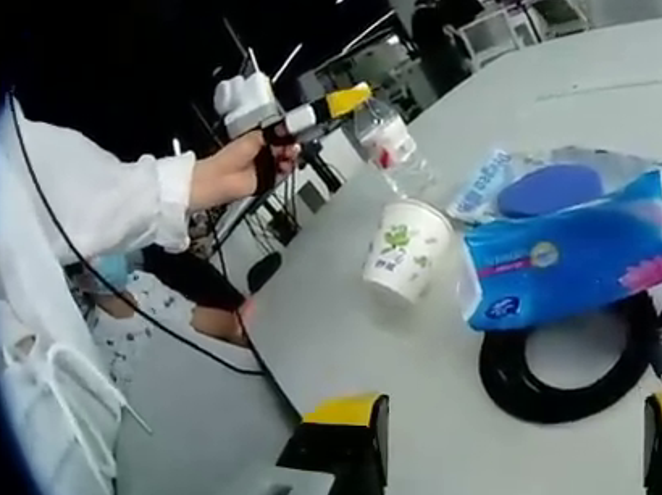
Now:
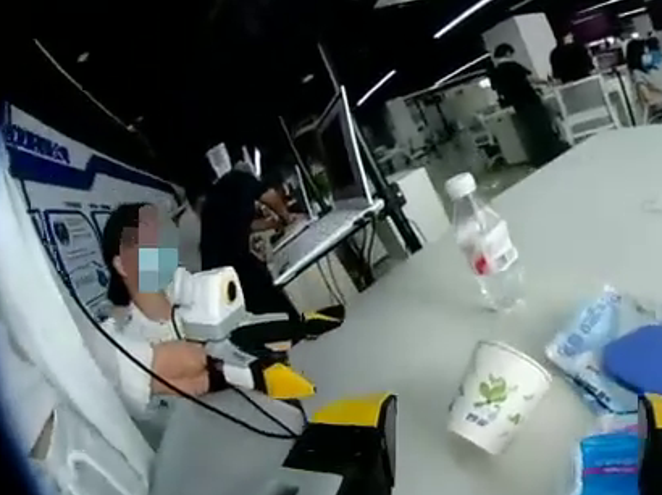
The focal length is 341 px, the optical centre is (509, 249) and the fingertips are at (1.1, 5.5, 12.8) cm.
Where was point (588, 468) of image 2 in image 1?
[481, 268]
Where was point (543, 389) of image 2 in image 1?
[445, 235]
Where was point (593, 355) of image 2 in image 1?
[489, 204]
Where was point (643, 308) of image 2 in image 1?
[532, 160]
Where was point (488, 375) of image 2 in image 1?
[391, 226]
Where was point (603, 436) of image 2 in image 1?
[486, 228]
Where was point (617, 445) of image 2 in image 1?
[503, 237]
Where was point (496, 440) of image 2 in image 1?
[408, 284]
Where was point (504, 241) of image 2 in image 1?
[402, 133]
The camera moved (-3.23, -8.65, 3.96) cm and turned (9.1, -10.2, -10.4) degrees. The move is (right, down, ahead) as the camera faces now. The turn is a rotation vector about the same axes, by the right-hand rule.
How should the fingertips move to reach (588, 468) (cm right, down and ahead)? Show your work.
In image 1: (481, 268)
Lens distortion: too large to triangulate
Estimated depth ≈ 17.0 cm
Right of the camera ≈ 4.7 cm
Down from the camera ≈ 13.2 cm
From the fingertips = (right, down, depth) - fingertips = (4.7, 13.2, 17.0) - (1.1, 5.5, 12.8) = (3.6, 7.7, 4.2) cm
Between the fingers? no
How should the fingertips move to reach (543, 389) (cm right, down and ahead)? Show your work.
In image 1: (445, 235)
Lens distortion: too large to triangulate
Estimated depth ≈ 26.1 cm
Right of the camera ≈ 2.7 cm
Down from the camera ≈ 11.4 cm
From the fingertips = (right, down, depth) - fingertips = (2.7, 11.4, 26.1) - (1.1, 5.5, 12.8) = (1.6, 5.9, 13.3) cm
Between the fingers? no
